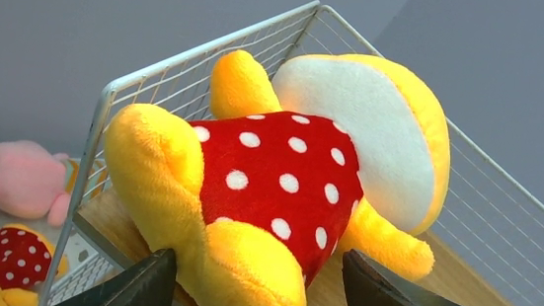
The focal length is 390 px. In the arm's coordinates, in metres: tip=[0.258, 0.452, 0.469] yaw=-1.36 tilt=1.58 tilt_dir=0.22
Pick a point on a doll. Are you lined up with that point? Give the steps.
Doll: at (282, 177)
Where the gripper would land, going straight down: (257, 255)
Offset right in the picture ≈ -0.003 m
Offset up in the picture ≈ 0.021 m
Picture right, in the arm's axes = (cos(yaw), sin(yaw)) = (cos(-1.36), sin(-1.36)) = (0.209, -0.978)
Picture up, in the arm's axes = (-sin(yaw), cos(yaw)) = (0.978, 0.209)
Move = offset right · picture right + offset up · picture up = -0.003 · (0.209, -0.978) + 0.021 · (0.978, 0.209) = (0.020, 0.007) m
New position = tip + move = (0.258, 0.452) + (0.020, 0.007) = (0.278, 0.459) m
Length of the move = √(0.020² + 0.007²) = 0.021 m
Lined up (within 0.02 m)? 0.021 ≥ 0.02, so no
